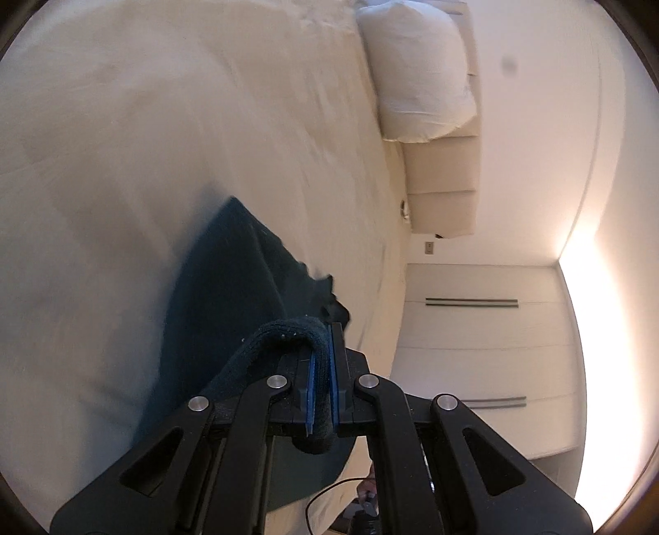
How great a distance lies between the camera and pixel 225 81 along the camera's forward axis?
6.07 inches

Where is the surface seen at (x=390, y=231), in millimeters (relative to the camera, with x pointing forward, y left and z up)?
(1112, -302, 150)

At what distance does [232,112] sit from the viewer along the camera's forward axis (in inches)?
6.72

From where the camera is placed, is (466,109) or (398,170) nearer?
(466,109)

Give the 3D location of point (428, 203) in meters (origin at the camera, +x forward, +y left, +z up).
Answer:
(2.107, -0.949, 0.552)

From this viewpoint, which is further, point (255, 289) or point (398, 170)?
point (398, 170)

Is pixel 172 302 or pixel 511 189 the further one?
pixel 511 189

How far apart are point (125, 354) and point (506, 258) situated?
3.44 meters

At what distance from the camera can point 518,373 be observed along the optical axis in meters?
1.86

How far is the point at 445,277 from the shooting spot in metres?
2.86

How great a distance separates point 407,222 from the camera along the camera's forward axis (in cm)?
204.1

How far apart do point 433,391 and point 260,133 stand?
100.67 inches

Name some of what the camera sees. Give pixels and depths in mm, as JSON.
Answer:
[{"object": "cream bed", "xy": [164, 123], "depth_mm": 114}, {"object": "white pillow", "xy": [416, 70], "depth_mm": 705}]

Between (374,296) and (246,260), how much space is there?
26.43 inches

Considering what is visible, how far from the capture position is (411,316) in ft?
8.77

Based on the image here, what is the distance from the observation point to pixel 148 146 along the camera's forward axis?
0.354 ft

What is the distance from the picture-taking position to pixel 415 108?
0.84 metres

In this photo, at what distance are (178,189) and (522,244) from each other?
10.824 feet
